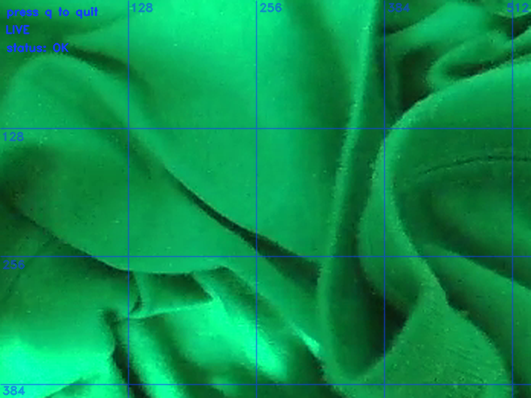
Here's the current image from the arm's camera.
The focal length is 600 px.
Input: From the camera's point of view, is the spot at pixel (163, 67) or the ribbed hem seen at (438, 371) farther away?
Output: The spot at pixel (163, 67).
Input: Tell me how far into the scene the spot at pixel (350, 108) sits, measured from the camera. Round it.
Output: 13 cm.
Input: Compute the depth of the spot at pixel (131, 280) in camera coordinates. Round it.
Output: 15 cm.
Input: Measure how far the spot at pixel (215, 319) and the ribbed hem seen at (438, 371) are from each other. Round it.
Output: 8 cm.
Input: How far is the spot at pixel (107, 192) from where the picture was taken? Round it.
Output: 15 cm.
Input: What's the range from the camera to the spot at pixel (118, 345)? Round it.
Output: 16 cm.
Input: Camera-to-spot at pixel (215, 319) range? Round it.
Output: 16 cm.
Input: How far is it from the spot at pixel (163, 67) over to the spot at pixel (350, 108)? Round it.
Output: 5 cm.
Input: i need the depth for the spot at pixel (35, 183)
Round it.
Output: 15 cm.
